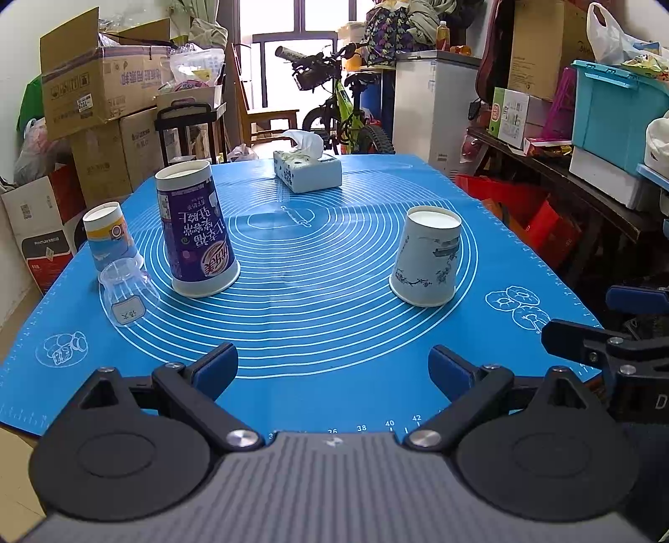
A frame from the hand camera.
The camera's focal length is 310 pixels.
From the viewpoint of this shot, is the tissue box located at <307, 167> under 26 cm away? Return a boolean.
false
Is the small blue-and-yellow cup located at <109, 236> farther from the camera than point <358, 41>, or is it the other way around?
point <358, 41>
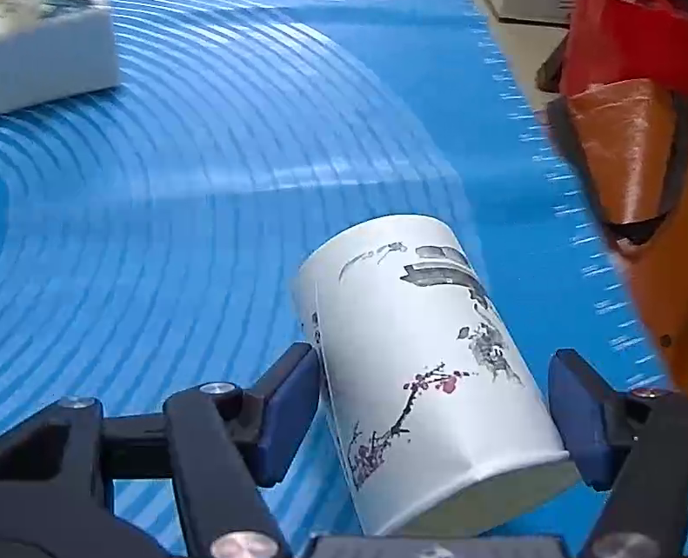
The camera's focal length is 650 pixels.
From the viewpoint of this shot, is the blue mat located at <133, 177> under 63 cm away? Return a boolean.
true
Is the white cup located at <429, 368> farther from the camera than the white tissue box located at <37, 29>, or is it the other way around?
the white tissue box
